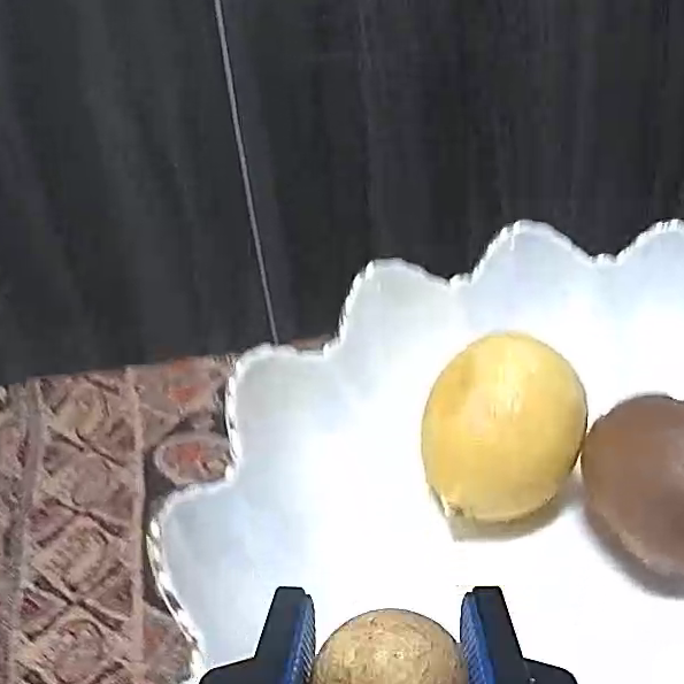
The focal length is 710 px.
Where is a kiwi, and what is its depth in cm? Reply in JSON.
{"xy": [671, 474], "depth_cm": 19.2}
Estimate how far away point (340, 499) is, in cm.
22.4
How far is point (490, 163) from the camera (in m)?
0.616
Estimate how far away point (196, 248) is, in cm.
62.2
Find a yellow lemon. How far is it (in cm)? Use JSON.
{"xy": [506, 412], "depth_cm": 21.1}
